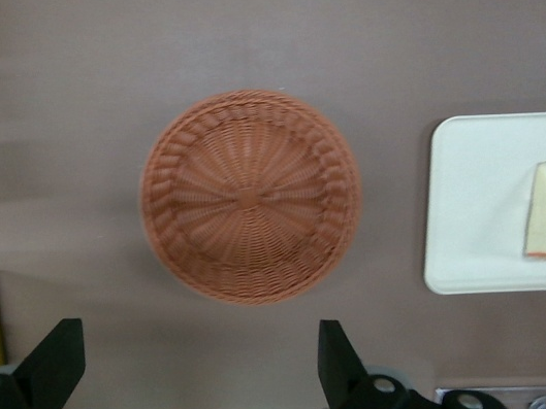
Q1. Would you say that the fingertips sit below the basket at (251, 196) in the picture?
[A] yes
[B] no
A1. A

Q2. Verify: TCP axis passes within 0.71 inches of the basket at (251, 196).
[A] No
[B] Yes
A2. A

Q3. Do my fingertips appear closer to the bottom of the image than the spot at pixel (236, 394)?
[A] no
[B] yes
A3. A

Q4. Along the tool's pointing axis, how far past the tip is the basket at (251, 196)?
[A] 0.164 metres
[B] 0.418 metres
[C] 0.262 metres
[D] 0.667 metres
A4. B

